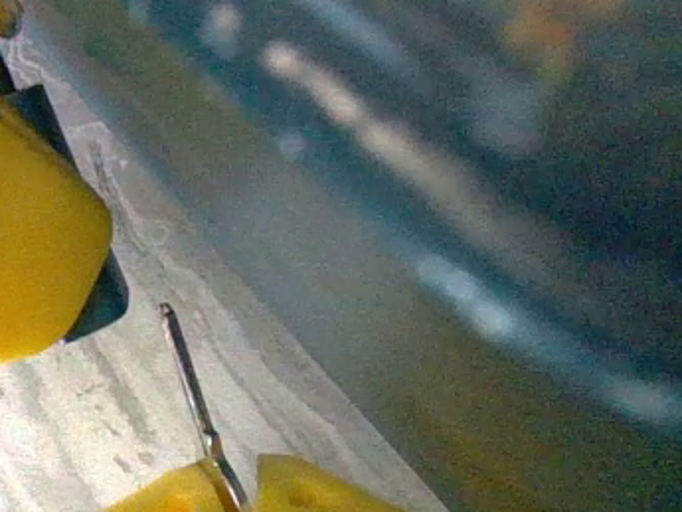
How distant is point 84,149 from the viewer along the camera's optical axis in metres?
0.136

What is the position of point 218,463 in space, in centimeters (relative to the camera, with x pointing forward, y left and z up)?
(9.8, 1.6, -2.6)

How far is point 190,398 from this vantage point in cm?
11.2

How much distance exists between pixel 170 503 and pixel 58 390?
47 millimetres

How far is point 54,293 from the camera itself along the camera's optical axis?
0.233ft

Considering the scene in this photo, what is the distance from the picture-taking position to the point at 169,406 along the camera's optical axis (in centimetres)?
11.4

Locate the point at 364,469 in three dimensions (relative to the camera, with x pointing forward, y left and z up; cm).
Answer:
(10.4, -0.3, -2.8)

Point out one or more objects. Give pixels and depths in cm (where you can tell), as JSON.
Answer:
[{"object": "padlock", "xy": [95, 299], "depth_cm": 7.8}, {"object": "painted box", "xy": [481, 38]}, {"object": "key", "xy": [198, 398], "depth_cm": 11.1}]

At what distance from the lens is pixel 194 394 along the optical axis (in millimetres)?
112

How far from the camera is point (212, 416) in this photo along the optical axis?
11.2cm

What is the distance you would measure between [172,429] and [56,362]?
0.082ft

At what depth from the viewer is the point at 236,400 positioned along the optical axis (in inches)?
4.40

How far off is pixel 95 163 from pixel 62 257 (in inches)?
2.71

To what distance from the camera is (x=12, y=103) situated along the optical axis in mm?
70
